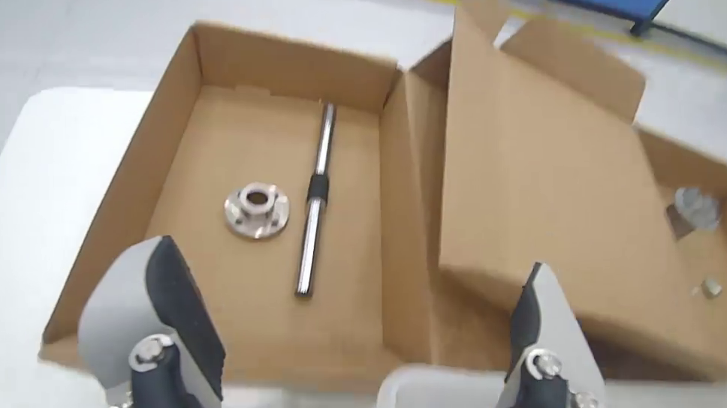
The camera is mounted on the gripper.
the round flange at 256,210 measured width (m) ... 0.06
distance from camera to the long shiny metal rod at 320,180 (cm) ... 34
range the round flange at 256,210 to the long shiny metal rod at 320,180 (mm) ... 70
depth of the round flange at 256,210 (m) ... 0.31
